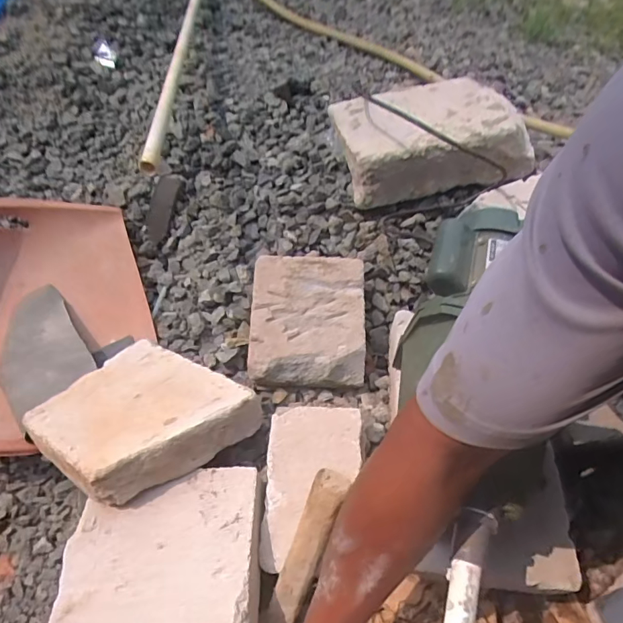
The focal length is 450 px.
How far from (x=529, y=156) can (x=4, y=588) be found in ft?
3.134

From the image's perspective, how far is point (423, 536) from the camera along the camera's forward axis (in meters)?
0.319

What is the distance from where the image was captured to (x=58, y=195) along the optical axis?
857 mm

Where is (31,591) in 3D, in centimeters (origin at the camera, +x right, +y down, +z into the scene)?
(-35.2, 35.2, 56.4)

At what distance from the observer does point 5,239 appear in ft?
2.435

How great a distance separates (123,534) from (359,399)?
1.162 ft

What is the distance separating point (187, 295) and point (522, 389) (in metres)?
0.606

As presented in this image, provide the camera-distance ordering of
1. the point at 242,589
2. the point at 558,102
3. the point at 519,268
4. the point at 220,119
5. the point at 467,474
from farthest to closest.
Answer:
the point at 558,102 → the point at 220,119 → the point at 242,589 → the point at 467,474 → the point at 519,268

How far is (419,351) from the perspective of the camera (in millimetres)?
488

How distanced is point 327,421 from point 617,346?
37.6 centimetres

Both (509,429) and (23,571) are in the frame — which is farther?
(23,571)

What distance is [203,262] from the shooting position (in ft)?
2.510

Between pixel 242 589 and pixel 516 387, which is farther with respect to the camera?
pixel 242 589

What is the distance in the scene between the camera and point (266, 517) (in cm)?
54.3

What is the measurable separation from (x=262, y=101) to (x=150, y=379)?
1.833ft

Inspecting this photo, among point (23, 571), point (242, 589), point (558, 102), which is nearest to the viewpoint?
point (242, 589)

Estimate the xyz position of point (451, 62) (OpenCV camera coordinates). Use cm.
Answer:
(31.7, -56.5, 101.5)

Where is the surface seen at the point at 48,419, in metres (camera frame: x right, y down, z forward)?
(-0.325, 0.133, 0.554)

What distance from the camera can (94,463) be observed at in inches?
19.34

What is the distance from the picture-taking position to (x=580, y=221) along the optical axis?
21.1 cm

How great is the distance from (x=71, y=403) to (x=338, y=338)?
0.363 m

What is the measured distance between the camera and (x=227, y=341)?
0.681 m
